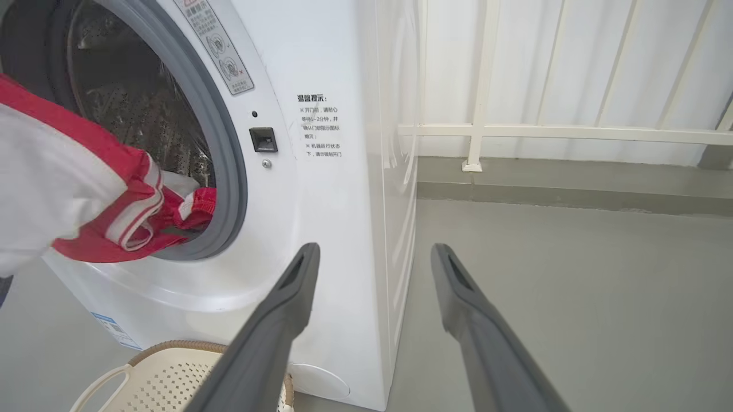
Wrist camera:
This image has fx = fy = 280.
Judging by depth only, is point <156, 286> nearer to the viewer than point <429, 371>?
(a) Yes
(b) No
(a) Yes
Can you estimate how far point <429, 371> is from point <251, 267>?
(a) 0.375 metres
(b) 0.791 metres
(a) 0.375 metres
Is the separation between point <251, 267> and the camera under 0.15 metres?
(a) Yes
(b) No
(b) No
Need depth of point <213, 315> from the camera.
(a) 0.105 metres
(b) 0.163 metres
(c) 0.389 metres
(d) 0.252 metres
(c) 0.389 metres
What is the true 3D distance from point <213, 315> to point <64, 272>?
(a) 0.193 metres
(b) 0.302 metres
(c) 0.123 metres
(b) 0.302 metres
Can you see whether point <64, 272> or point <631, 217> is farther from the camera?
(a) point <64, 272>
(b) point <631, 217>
(b) point <631, 217>
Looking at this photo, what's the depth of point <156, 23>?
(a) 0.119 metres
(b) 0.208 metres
(b) 0.208 metres
